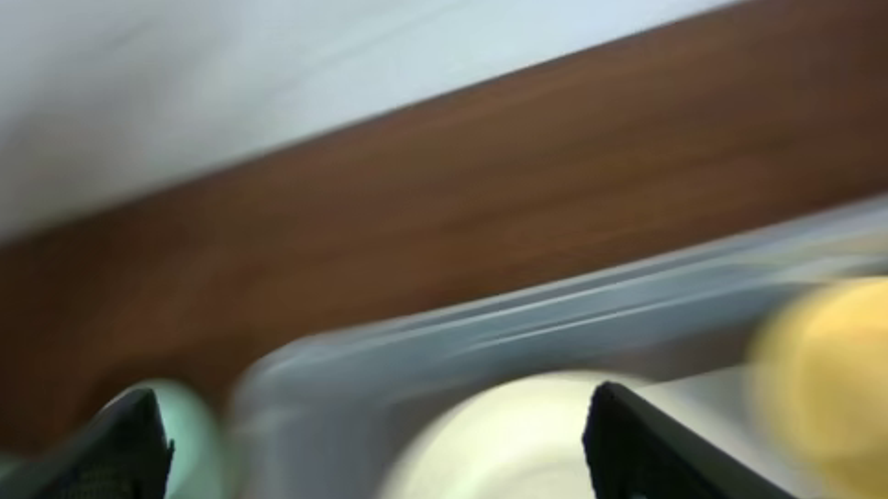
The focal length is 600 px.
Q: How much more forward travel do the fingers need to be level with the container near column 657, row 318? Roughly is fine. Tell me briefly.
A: It's 18 cm.
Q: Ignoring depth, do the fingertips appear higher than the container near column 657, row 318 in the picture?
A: No.
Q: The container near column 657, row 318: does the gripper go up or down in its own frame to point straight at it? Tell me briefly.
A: Go down.
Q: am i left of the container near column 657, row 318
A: Yes.
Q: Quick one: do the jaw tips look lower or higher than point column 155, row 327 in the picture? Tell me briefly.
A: The jaw tips are lower in the picture.
